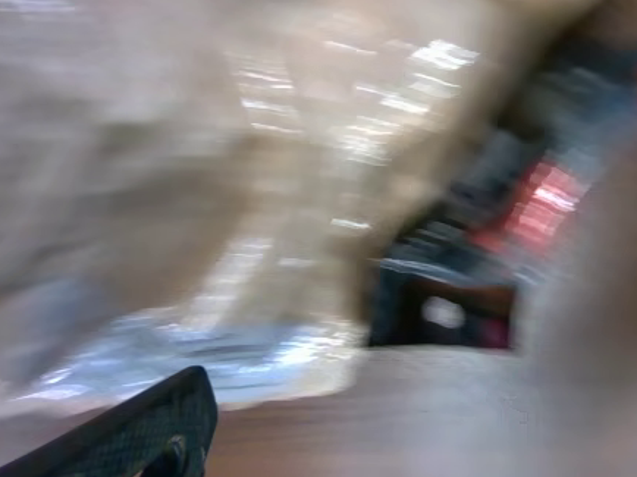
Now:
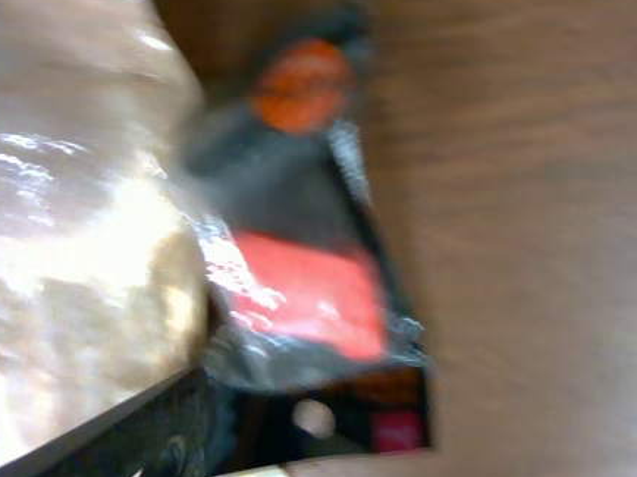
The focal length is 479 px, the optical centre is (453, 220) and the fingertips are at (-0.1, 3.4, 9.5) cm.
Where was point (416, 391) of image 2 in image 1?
[506, 307]
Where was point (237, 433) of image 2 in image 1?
[401, 313]
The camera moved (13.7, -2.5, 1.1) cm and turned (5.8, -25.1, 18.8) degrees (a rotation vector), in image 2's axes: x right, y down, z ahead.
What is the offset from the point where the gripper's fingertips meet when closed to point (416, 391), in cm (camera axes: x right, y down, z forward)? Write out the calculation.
Match in image 1: (506, 307)
Lens distortion: small
Corrected for the turn = (506, 307) rotated by (-5.8, 25.1, -18.8) degrees = (788, 313)
Disparity in x = 788 - 416 = 372 px
Pixels from centre = 788 - 453 = 335 px
Depth = (focal length * move right - pixels from centre * move ahead) / disparity = (479 * 13.7 - 335 * 1.1) / 372 = (6562.3 - 368.5) / 372 = 6193.8 / 372 = 16.7 cm
Right of the camera = (x - centre x) * depth / focal length = (416 - 453) * 16.7 / 479 = -1.3 cm
Down from the camera = (y - centre y) * depth / focal length = (391 - 220) * 16.7 / 479 = 6.0 cm
Offset = (right, down, depth) - fingertips = (-1.3, 6.0, 16.7) - (-0.1, 3.4, 9.5) = (-1.2, 2.6, 7.2) cm
Between the fingers? no
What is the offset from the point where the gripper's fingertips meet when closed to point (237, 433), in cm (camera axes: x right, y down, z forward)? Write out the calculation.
Match in image 1: (401, 313)
Lens distortion: small
Corrected for the turn = (401, 313) rotated by (-5.8, 25.1, -18.8) degrees = (661, 349)
Disparity in x = 661 - 237 = 424 px
Pixels from centre = 661 - 453 = 208 px
Depth = (focal length * move right - pixels from centre * move ahead) / disparity = (479 * 13.7 - 208 * 1.1) / 424 = (6562.3 - 228.8) / 424 = 6333.5 / 424 = 14.9 cm
Right of the camera = (x - centre x) * depth / focal length = (237 - 453) * 14.9 / 479 = -6.7 cm
Down from the camera = (y - centre y) * depth / focal length = (433 - 220) * 14.9 / 479 = 6.6 cm
Offset = (right, down, depth) - fingertips = (-6.7, 6.6, 14.9) - (-0.1, 3.4, 9.5) = (-6.6, 3.2, 5.4) cm
Between the fingers? no
